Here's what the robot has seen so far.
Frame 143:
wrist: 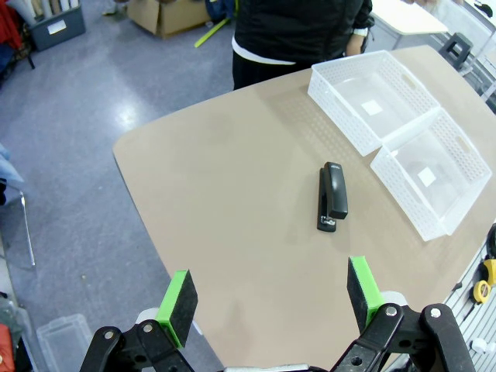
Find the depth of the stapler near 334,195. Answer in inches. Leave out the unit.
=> 16.9
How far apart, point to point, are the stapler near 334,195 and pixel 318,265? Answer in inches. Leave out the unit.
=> 4.5
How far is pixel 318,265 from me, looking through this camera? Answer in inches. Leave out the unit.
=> 16.9
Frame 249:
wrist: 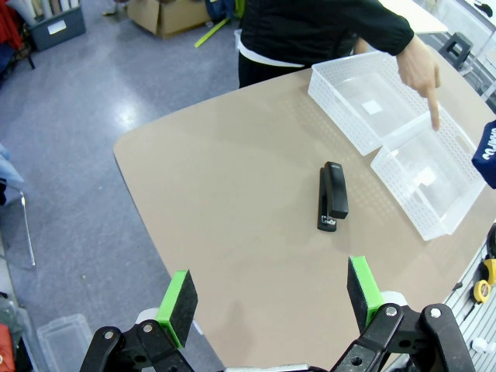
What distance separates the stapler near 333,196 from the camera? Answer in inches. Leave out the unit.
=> 16.8
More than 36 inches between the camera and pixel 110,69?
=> Yes.
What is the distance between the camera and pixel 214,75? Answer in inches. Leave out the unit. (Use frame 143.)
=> 73.3
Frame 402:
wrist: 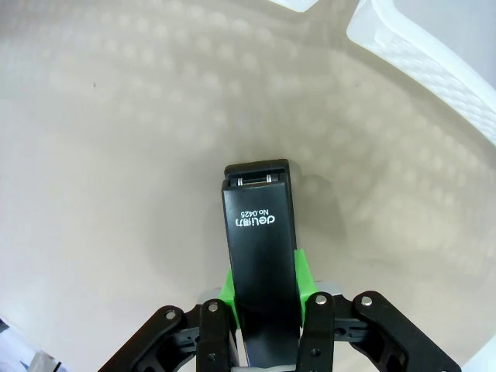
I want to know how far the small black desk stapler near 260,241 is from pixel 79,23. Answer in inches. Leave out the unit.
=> 6.1
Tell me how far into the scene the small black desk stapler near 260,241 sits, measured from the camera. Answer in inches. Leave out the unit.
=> 4.6
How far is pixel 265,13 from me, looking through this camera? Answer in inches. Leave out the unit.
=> 4.6
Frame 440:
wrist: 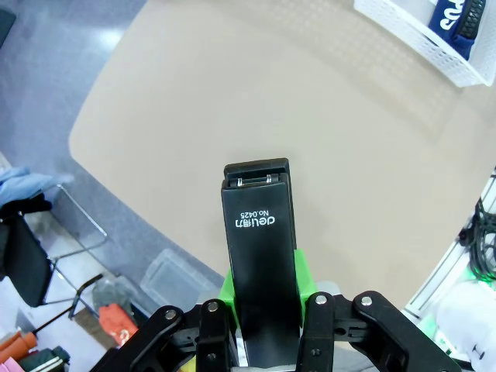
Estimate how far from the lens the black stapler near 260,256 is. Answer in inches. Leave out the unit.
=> 4.6
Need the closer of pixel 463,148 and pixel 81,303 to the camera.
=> pixel 463,148
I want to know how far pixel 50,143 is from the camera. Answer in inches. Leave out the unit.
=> 56.6
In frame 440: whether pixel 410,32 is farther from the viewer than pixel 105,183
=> No.
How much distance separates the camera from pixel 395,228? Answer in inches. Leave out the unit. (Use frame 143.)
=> 18.9
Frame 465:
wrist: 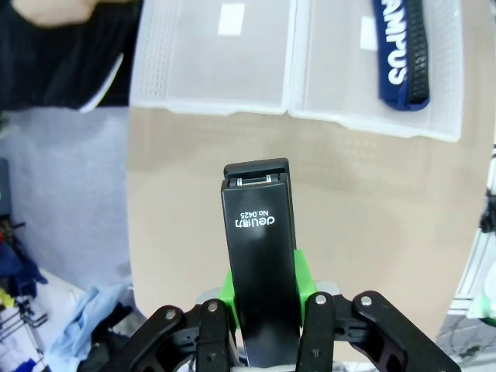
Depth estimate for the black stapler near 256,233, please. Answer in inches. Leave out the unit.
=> 4.5
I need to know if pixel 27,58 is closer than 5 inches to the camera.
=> No.
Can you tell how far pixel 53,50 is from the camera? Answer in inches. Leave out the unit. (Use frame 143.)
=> 72.9
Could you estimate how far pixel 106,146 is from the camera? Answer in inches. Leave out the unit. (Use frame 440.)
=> 15.6
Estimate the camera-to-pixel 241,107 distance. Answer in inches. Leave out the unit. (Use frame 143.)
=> 21.8
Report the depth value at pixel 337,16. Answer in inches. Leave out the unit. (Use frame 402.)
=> 4.5
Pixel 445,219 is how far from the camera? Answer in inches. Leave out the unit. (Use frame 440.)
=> 13.1
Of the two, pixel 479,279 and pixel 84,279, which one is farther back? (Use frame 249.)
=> pixel 84,279
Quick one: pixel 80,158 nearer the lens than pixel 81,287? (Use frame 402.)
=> Yes.
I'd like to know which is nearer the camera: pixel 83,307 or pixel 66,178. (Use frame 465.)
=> pixel 83,307
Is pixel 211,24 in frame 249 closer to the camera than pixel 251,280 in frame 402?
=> No.
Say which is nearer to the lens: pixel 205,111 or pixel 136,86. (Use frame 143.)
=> pixel 205,111
